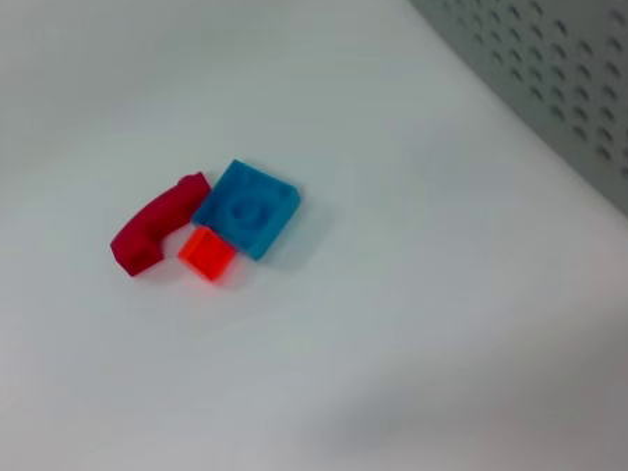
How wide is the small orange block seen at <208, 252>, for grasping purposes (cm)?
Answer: 1.9 cm.
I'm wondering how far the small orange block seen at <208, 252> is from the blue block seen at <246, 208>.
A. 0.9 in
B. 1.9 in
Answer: A
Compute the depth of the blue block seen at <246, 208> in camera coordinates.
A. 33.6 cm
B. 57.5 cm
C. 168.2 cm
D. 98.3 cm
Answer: A
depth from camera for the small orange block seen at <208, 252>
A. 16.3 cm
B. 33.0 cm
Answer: B
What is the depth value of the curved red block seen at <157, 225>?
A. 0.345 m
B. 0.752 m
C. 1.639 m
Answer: A
